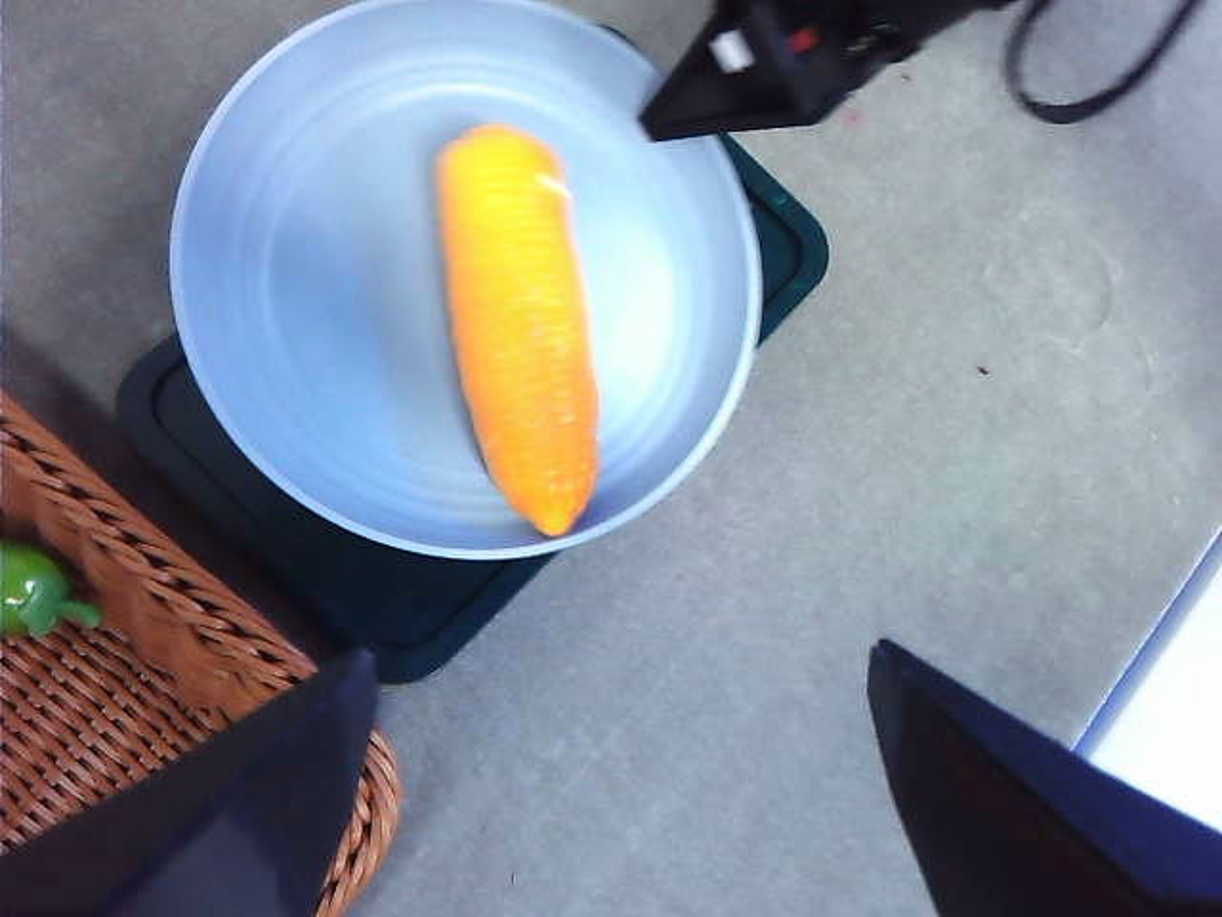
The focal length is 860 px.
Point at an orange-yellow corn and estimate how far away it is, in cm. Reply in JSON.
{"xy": [518, 321], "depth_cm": 29.4}
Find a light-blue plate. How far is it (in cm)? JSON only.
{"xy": [289, 268], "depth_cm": 32.5}
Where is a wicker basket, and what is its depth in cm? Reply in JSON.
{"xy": [96, 709], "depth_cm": 29.9}
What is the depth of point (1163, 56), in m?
0.452
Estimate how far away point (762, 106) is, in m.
0.269
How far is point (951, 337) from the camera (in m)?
0.397
